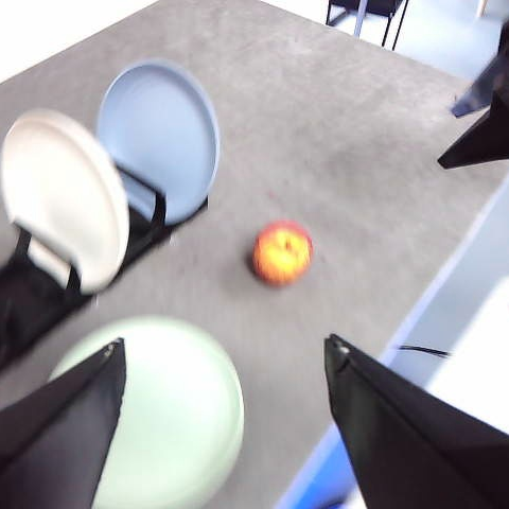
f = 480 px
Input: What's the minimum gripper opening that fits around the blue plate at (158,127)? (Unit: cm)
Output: It measures about 18.5 centimeters.
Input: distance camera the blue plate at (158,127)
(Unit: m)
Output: 0.622 meters.
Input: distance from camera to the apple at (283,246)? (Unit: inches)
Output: That's 21.9 inches.
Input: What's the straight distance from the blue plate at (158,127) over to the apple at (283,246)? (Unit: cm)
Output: 22.7 centimeters
